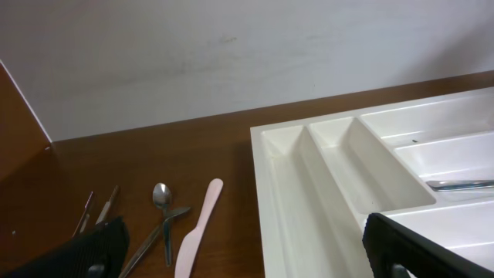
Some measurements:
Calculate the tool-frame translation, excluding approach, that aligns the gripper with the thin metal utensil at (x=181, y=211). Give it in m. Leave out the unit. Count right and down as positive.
(-0.093, 0.172)
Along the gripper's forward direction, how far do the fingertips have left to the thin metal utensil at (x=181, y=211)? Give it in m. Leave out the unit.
0.200
